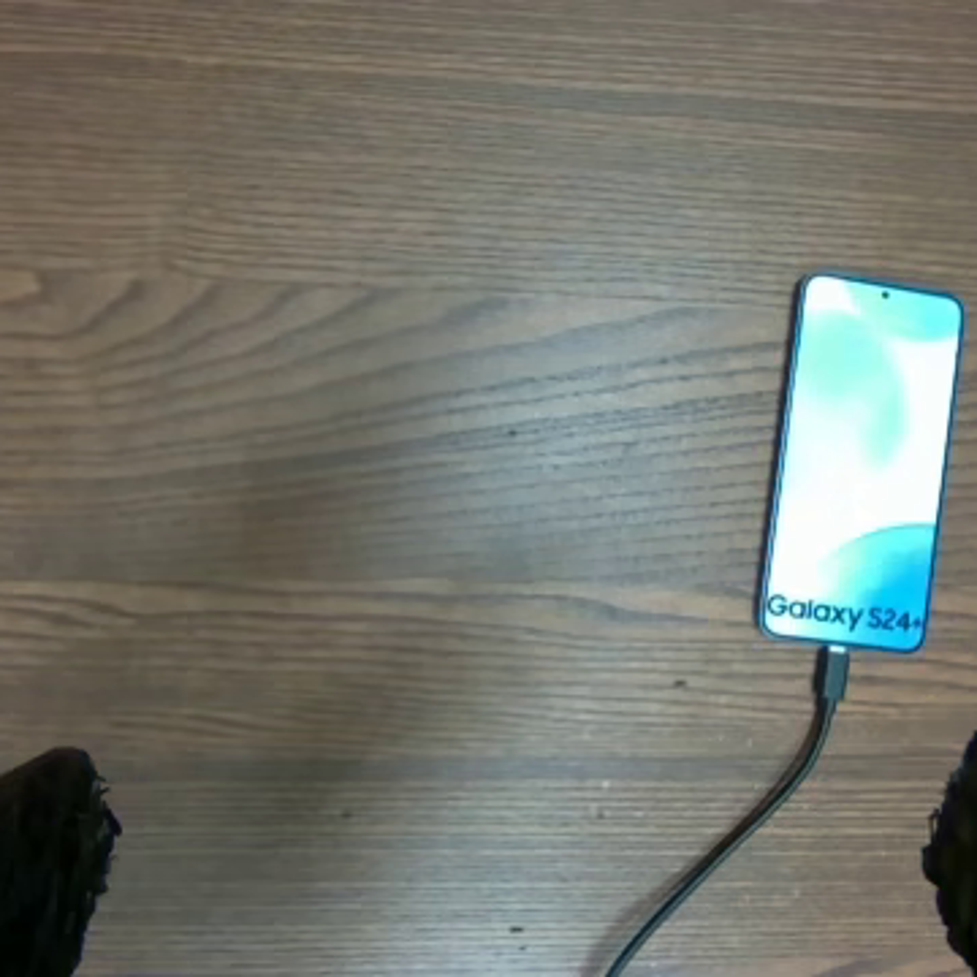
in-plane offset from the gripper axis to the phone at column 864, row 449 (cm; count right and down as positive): [14.2, 8.0]
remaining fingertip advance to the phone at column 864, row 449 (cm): 28.1
